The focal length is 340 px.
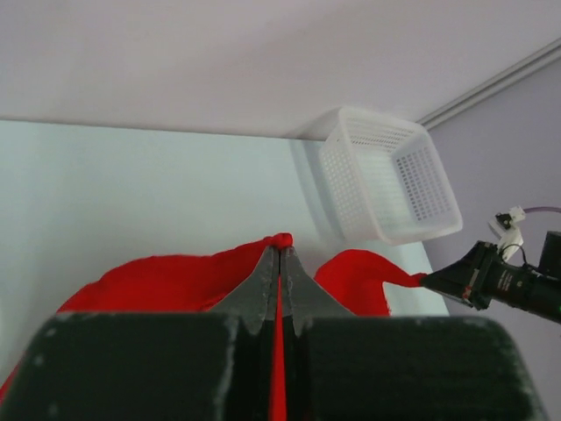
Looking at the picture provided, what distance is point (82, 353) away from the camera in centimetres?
3.2

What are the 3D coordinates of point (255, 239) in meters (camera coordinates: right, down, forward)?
(-0.041, 0.045, 0.523)

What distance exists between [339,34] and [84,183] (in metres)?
0.34

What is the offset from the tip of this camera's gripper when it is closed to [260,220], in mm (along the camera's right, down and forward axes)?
(-32, 0, 393)

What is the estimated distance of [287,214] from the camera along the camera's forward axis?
1.918 ft

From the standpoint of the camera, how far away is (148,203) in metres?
0.44

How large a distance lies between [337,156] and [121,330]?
0.61 metres

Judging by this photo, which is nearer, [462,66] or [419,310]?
[462,66]

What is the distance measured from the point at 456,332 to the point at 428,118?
88.0 cm

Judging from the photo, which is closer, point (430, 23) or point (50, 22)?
point (50, 22)

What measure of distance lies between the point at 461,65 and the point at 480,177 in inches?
11.14

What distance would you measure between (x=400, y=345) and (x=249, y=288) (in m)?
0.07

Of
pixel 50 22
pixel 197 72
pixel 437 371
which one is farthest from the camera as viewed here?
pixel 197 72

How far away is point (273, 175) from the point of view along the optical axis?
59.5 centimetres

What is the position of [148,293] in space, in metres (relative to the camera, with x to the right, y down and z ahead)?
(-0.132, 0.083, 0.335)

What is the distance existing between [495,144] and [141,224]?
0.73m

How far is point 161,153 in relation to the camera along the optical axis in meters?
0.47

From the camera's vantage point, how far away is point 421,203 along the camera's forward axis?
32.34 inches

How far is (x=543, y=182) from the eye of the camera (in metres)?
0.69

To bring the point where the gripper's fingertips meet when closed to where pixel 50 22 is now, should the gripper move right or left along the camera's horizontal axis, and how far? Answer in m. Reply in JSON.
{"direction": "left", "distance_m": 0.183}

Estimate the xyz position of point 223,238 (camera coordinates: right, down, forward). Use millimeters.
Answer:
(-83, 41, 488)

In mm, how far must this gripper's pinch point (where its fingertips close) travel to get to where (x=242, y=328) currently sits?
110

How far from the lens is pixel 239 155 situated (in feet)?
1.84

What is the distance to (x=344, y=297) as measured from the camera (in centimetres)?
53.7

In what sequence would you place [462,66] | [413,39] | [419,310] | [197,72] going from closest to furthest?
[197,72], [413,39], [462,66], [419,310]

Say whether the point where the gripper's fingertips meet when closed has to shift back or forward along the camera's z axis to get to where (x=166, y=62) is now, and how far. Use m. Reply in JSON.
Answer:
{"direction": "forward", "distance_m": 0.206}
